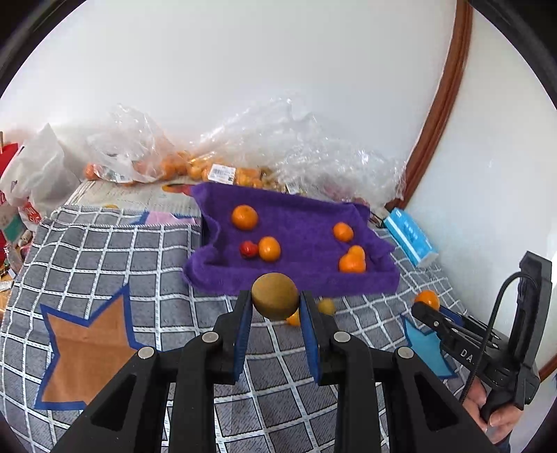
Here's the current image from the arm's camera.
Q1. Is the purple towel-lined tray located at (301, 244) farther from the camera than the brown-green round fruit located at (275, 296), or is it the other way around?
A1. The purple towel-lined tray is further.

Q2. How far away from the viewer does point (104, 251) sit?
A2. Estimated at 8.6 in.

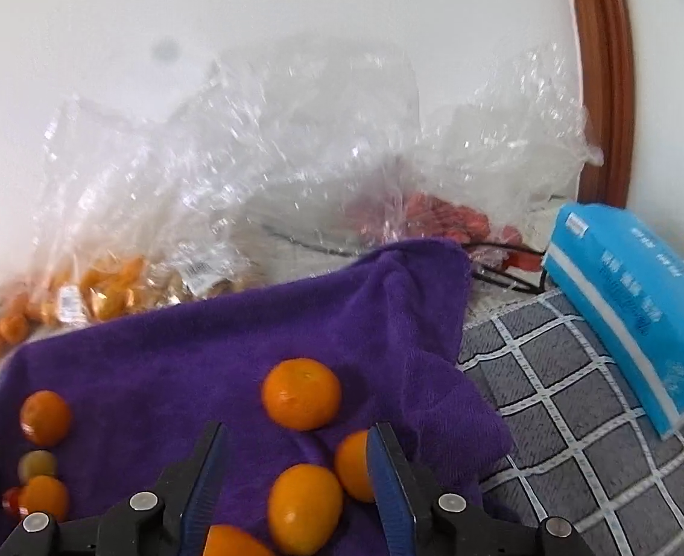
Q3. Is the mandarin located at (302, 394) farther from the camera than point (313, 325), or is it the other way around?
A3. Point (313, 325) is further.

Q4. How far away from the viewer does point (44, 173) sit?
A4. Estimated at 10.1 in.

